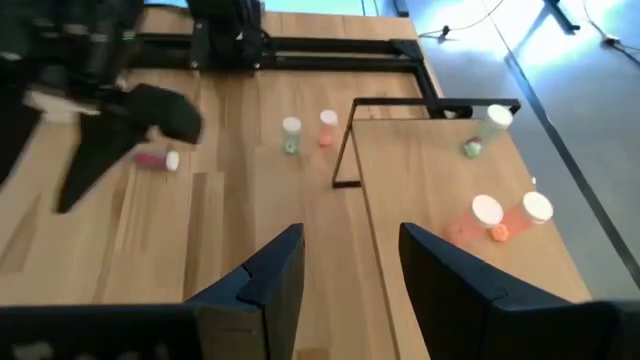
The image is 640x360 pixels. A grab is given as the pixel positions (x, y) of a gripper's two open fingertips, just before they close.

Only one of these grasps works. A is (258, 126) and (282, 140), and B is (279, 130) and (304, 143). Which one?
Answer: B

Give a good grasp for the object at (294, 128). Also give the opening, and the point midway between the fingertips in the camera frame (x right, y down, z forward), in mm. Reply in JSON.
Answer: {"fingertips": [[276, 136], [305, 138]], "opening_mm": 44, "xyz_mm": [-54, -66, 491]}

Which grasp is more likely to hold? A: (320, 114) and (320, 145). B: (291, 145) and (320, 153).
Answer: A

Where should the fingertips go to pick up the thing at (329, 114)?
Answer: [[312, 126], [340, 132]]

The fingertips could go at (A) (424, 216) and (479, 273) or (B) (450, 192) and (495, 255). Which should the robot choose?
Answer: B

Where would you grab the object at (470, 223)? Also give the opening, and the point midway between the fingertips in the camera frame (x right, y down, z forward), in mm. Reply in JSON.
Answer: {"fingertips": [[450, 202], [489, 246]], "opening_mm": 48, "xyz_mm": [127, 38, 287]}

